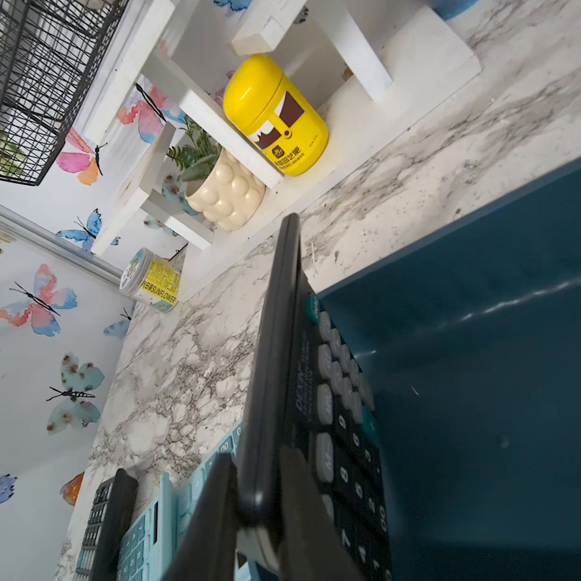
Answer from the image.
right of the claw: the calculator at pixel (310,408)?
Yes

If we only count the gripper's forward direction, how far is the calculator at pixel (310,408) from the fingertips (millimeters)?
23

